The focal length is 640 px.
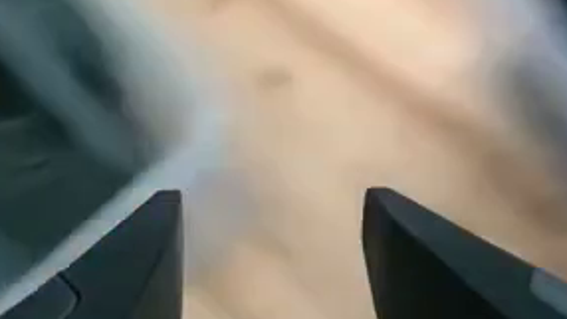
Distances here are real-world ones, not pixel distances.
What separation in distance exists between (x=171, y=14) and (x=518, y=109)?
0.798 feet

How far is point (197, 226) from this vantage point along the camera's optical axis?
399 mm

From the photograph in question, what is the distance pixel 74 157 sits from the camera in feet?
0.935

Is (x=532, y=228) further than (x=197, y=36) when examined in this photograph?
No

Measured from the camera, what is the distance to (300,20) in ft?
1.444

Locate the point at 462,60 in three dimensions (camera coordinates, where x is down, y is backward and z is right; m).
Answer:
(-0.062, -0.408, 0.110)

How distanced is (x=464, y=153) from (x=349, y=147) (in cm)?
6.7

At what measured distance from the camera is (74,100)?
0.923 ft

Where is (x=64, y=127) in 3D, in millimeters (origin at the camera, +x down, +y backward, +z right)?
(-14, -283, -99)

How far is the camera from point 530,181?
37.6 centimetres

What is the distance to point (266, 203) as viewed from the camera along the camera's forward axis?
15.76 inches

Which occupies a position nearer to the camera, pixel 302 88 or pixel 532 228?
pixel 532 228

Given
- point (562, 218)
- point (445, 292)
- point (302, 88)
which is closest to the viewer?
point (445, 292)

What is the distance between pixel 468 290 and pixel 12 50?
270mm

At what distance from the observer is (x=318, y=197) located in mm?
395

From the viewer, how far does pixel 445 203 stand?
1.246 feet

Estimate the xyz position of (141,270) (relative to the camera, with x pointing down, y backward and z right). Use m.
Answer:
(0.013, -0.076, -0.017)

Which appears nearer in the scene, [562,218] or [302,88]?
[562,218]

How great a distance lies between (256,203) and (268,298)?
0.058 m

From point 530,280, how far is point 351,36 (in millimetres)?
366

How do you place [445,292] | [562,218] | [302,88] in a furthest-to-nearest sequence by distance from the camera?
[302,88]
[562,218]
[445,292]

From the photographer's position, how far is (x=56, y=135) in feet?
0.952

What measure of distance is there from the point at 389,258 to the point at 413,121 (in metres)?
0.313
